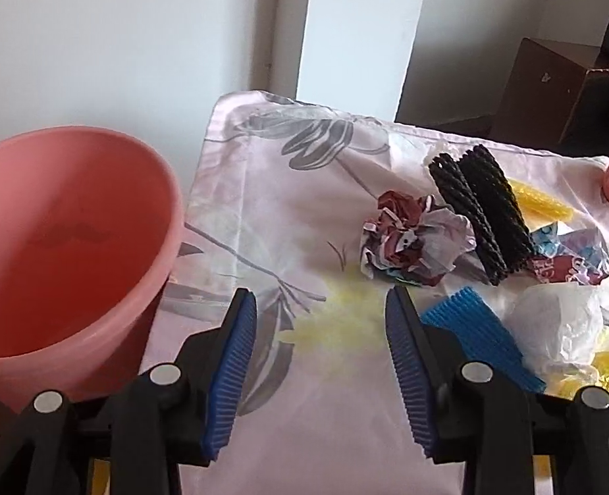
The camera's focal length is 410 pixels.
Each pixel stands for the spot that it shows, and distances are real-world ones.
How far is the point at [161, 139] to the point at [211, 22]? Somewhere around 23.9cm.
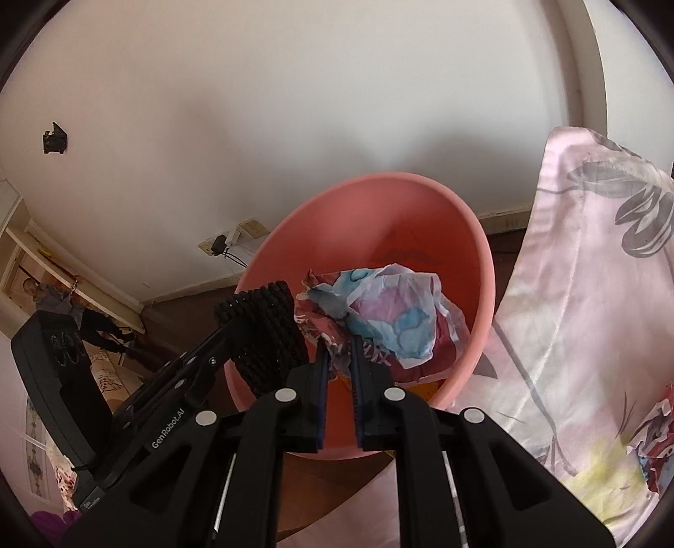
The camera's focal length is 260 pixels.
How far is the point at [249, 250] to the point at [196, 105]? Somewhere around 63.1cm.
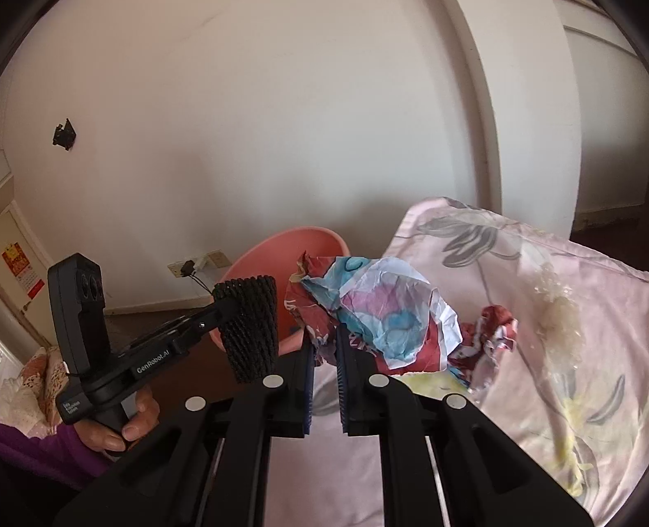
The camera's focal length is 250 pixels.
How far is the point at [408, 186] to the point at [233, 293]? Somewhere around 60.3cm.
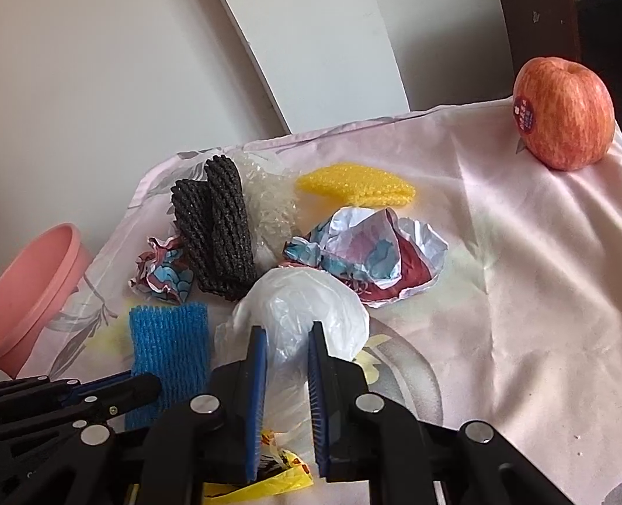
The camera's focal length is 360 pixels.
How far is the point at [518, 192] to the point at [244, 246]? Somewhere around 18.5cm.
